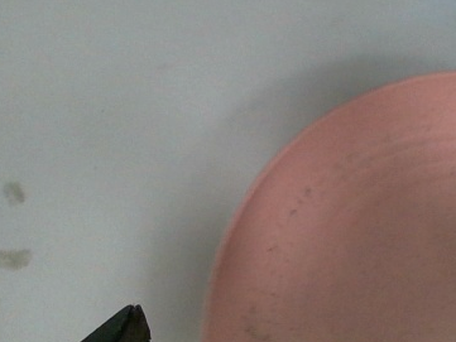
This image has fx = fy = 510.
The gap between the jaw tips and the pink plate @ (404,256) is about 111 millimeters.
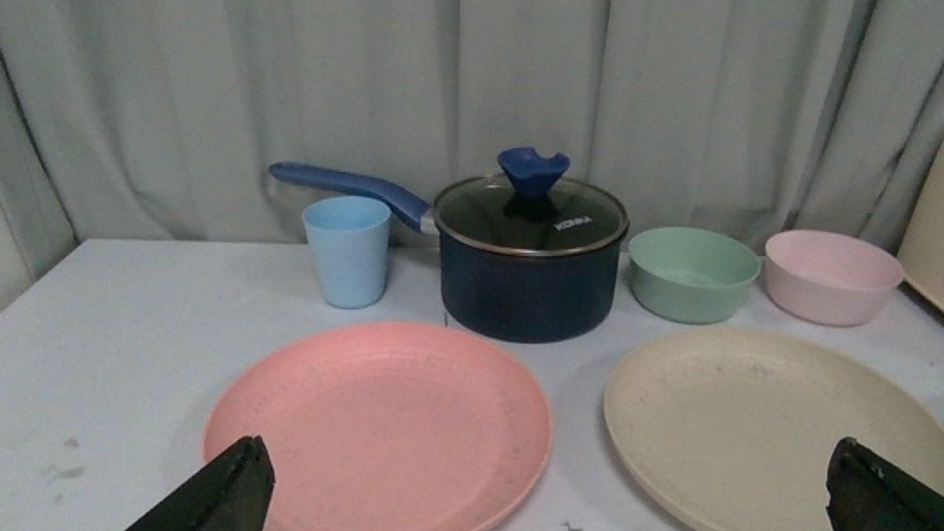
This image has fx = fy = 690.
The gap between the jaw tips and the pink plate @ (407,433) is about 390 millimeters.
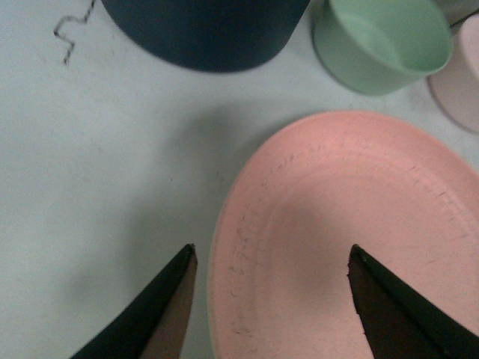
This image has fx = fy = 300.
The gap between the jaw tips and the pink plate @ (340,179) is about 123 millimeters.
